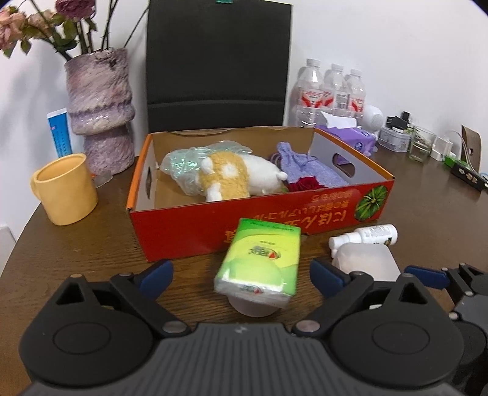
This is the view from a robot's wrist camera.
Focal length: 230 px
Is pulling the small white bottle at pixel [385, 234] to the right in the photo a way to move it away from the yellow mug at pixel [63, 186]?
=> Yes.
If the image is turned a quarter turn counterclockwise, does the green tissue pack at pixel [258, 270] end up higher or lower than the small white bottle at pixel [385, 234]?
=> Lower.
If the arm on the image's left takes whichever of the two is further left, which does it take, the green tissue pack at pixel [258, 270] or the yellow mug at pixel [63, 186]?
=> The yellow mug.
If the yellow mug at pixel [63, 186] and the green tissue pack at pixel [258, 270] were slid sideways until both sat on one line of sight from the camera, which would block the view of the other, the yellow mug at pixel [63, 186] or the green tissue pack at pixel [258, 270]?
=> The green tissue pack.
